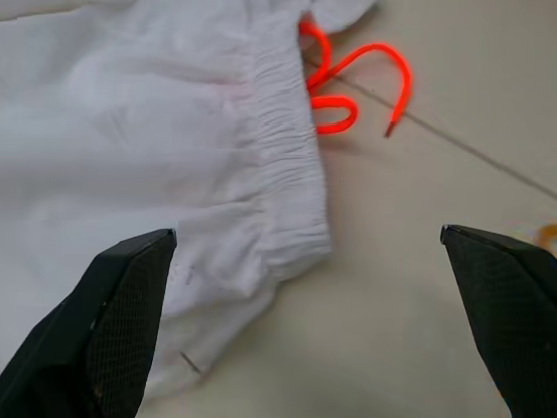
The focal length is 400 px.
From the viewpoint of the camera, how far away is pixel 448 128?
211 mm

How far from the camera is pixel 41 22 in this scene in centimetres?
20.0

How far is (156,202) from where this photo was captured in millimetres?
149

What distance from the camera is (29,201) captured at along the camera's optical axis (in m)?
0.146

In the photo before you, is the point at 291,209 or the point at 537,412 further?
the point at 291,209

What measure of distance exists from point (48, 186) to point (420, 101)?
188 millimetres

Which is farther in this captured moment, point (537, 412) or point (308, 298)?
point (308, 298)

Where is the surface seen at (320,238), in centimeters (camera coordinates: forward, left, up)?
(14.5, -1.5, -1.1)

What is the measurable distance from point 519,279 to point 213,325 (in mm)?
95

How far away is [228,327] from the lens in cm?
13.7

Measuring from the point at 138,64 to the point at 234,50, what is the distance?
0.048 m

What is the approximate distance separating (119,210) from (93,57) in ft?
0.309

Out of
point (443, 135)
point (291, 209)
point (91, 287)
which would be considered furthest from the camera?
point (443, 135)

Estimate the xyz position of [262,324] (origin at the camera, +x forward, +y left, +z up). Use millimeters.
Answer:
(147, 6, -43)

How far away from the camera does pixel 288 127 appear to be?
0.548 ft

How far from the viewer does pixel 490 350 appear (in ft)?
0.269

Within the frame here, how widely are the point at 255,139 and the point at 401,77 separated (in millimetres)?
113

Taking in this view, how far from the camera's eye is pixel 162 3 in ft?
0.726

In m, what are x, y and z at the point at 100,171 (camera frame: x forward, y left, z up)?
(0.149, 0.068, 0.014)

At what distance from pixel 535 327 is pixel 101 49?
0.213 meters

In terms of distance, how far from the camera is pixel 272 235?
0.477 feet

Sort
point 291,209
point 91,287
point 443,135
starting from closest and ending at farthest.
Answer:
point 91,287, point 291,209, point 443,135

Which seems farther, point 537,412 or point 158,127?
point 158,127
